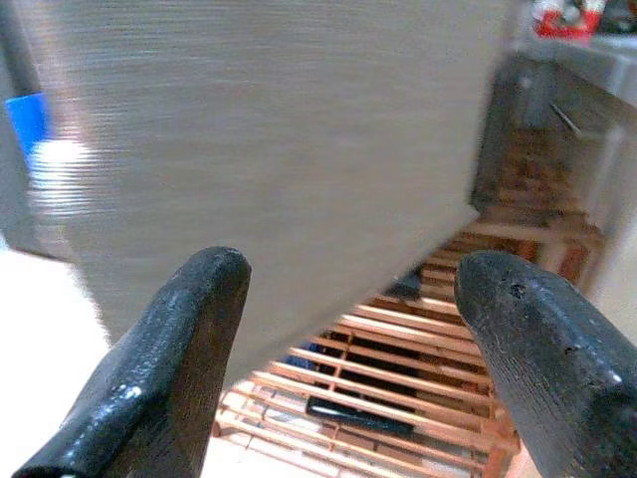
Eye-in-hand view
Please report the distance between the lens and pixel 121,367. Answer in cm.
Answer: 5.8 cm
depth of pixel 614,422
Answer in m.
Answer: 0.055 m
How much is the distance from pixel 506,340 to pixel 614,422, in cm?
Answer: 2.6 cm
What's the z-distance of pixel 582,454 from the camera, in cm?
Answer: 6.0 cm
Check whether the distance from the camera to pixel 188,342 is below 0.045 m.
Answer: No
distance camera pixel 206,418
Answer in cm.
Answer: 7.5 cm
